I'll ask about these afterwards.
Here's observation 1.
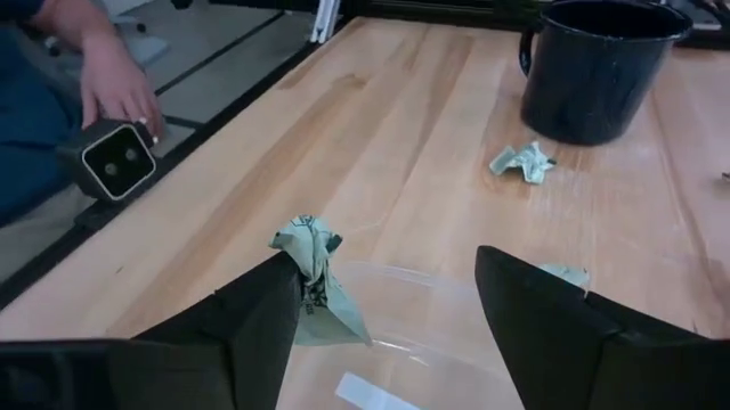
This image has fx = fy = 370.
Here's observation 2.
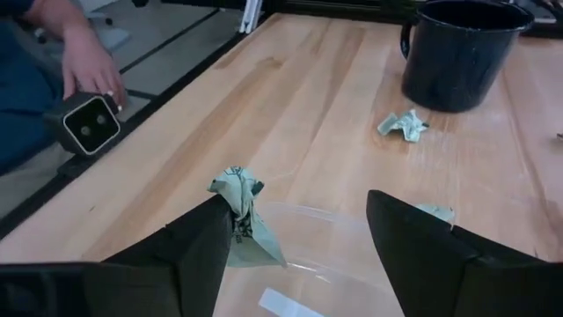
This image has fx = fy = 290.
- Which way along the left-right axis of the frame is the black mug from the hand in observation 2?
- Right
